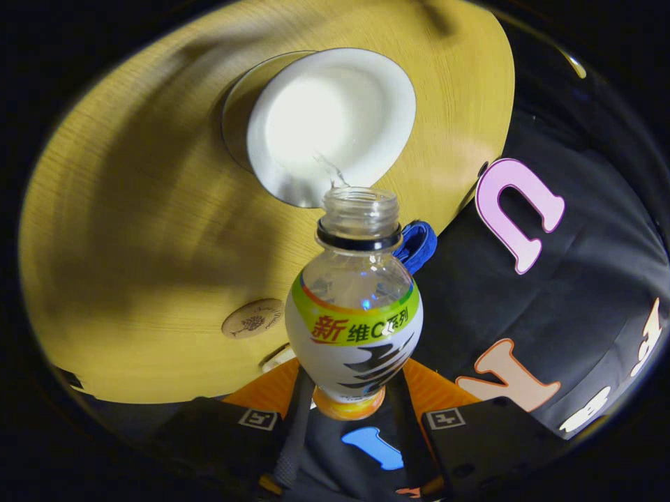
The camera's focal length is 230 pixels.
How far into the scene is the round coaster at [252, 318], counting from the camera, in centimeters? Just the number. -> 26.9
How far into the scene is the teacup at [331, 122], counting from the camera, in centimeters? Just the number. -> 11.5
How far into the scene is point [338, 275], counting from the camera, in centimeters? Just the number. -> 8.2
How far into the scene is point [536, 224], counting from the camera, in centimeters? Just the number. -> 46.0
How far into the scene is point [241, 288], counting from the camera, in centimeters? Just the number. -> 22.8
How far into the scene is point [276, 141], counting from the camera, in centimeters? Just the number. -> 9.9
